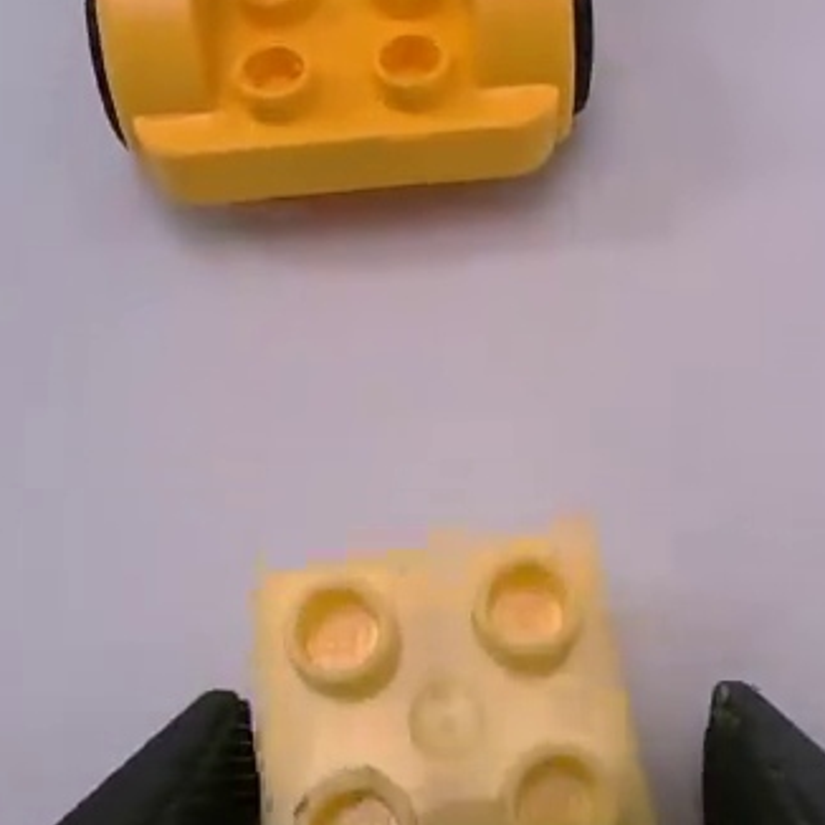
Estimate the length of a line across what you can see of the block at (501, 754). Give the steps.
True size ~ 3.1 cm
Endpoints: (261, 769), (637, 747)
Size in the image = sqrt((637 - 261)**2 + (769 - 747)**2) = 377 px
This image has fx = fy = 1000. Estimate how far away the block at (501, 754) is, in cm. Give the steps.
Distance = focal length * true size / size in the image = 1000 * 3.1 / 377 = 8.2 cm
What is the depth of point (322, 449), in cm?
11.8
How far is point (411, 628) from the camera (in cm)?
8.7
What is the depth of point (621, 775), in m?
0.08
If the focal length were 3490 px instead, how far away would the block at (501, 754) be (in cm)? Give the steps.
Distance = focal length * true size / size in the image = 3490 * 3.1 / 377 = 28.7 cm
